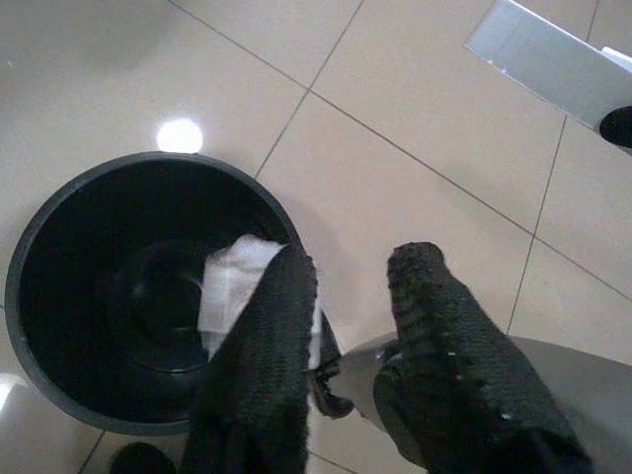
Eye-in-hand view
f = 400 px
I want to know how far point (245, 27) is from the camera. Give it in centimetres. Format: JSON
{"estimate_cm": 71.7}

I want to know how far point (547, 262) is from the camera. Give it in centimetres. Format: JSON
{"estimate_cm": 84.9}

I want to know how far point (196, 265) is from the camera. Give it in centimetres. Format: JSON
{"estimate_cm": 60.2}

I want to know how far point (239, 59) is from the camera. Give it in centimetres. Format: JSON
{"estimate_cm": 69.8}

